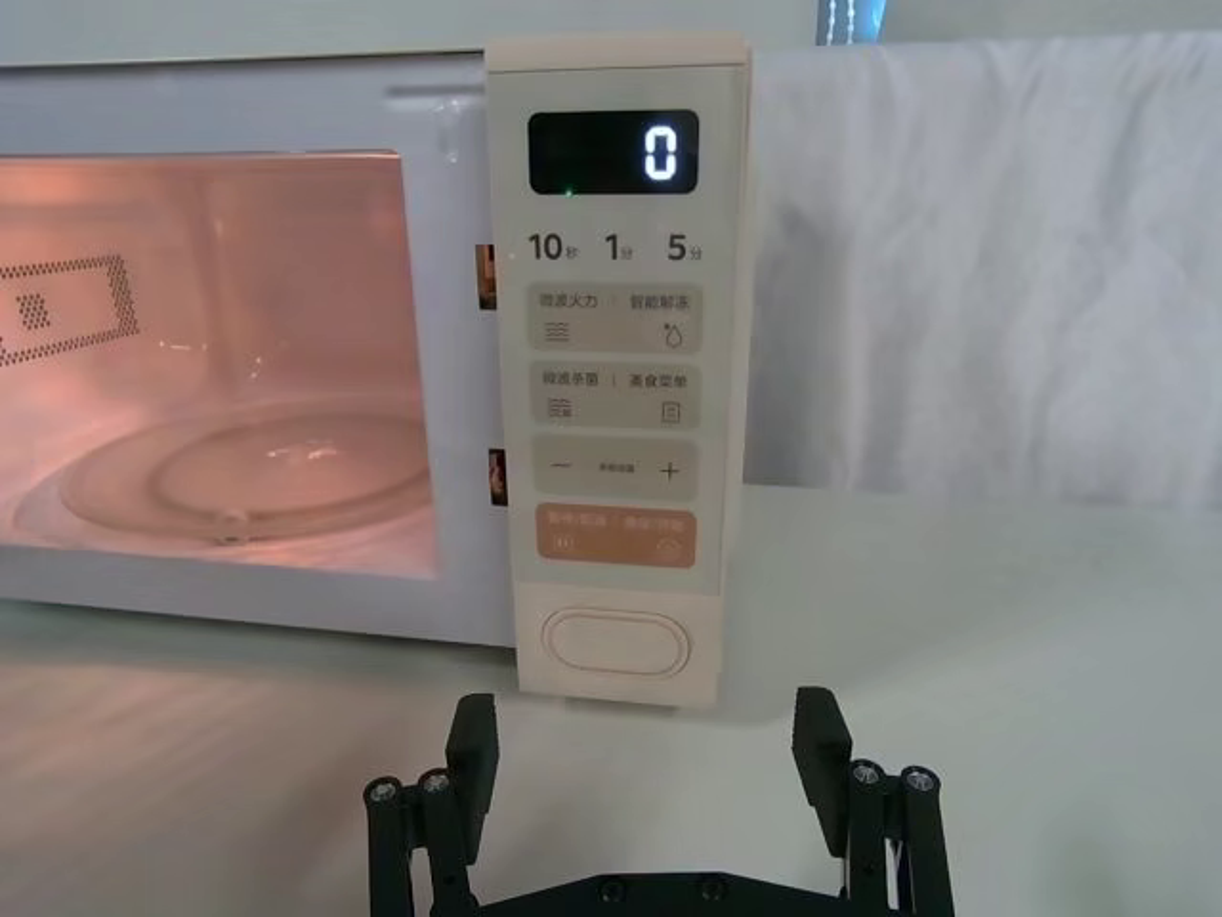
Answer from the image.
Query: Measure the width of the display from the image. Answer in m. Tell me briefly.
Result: From the image, the width of the display is estimated at 0.024 metres.
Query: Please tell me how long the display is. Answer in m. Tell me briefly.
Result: Based on the photo, the length of the display is estimated at 0.053 metres.
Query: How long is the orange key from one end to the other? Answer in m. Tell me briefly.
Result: The estimate for the length of the orange key is 0.059 metres.
